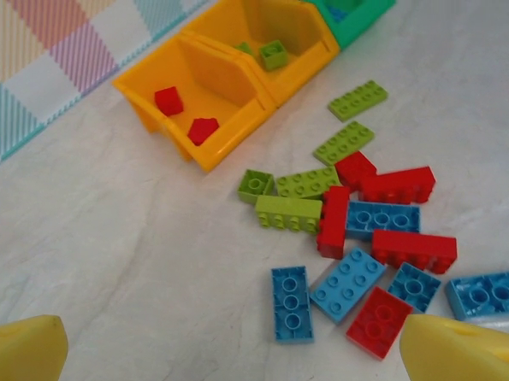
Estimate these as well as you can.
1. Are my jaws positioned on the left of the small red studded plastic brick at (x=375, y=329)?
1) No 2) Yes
2
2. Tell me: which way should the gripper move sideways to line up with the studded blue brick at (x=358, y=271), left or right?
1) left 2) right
2
